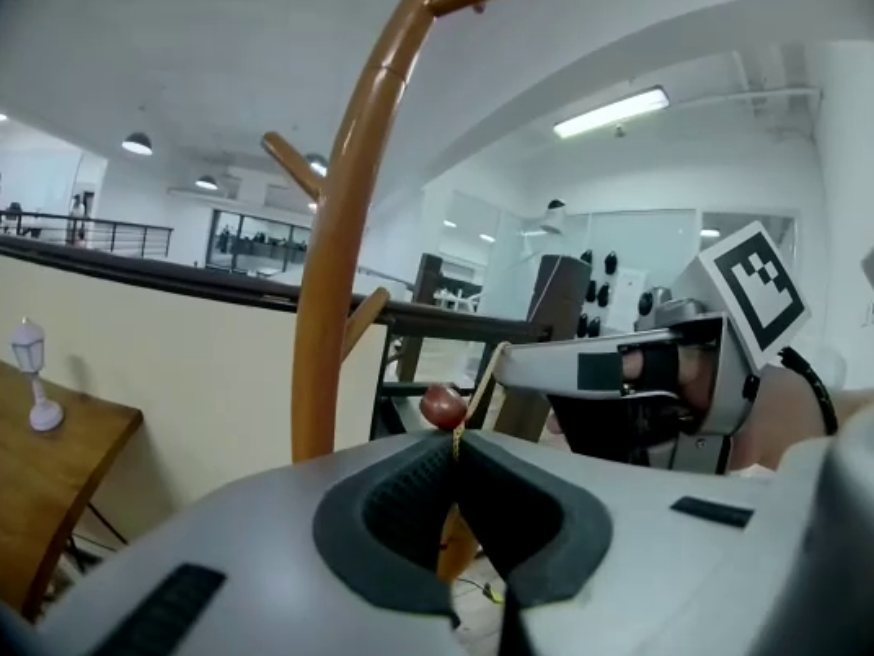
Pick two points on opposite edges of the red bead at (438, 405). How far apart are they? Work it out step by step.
True size ≈ 2.1 cm
Edges: (420, 399), (465, 414)
Size in pixels = sqrt((465 - 420)^2 + (414 - 399)^2) = 47 px
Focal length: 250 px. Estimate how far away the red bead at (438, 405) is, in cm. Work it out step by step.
Depth = focal length * true size / size in pixels = 250 * 2.1 / 47 = 11.2 cm
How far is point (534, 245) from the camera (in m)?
3.578
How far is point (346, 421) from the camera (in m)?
0.491
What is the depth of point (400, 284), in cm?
219.7
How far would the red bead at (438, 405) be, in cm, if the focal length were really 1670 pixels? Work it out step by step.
Depth = focal length * true size / size in pixels = 1670 * 2.1 / 47 = 74.6 cm
